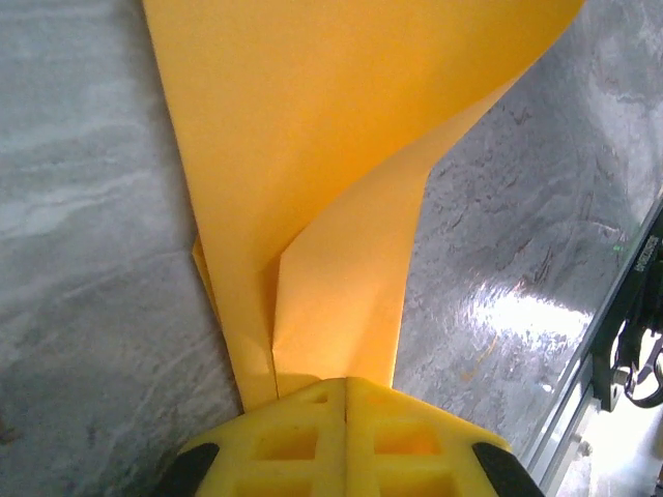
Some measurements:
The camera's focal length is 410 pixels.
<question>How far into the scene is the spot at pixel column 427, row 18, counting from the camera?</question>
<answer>0.089 meters</answer>
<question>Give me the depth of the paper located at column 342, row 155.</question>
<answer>0.080 meters</answer>
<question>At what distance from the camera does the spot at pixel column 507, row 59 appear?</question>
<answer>0.104 meters</answer>
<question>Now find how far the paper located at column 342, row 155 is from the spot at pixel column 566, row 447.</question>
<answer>0.253 meters</answer>
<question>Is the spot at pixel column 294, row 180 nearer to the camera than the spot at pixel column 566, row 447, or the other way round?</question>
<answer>the spot at pixel column 294, row 180</answer>
